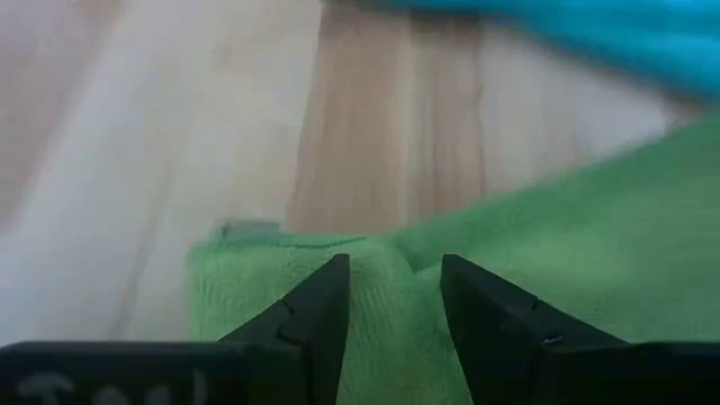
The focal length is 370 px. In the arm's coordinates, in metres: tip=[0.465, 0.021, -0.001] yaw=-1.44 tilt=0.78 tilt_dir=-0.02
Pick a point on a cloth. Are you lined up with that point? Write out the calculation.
Cloth: at (601, 237)
Spot straight below the gripper: (389, 274)
Gap right in the image: about 0.083 m
Gap up in the image: about 0.017 m
Image right, in the arm's axes = (cos(yaw), sin(yaw)) = (cos(-1.44), sin(-1.44)) = (0.130, -0.991)
Image up, in the arm's axes = (-sin(yaw), cos(yaw)) = (0.991, 0.130)
Move = gap right * image right + gap up * image up = 0.083 * (0.130, -0.991) + 0.017 * (0.991, 0.130) = (0.028, -0.080) m
New position = tip + move = (0.465, 0.021) + (0.028, -0.080) = (0.493, -0.059) m
Distance to move = sqrt(0.028^2 + (-0.080)^2) = 0.085 m
Lined up (within 0.02 m)? 0.085 >= 0.02, so no
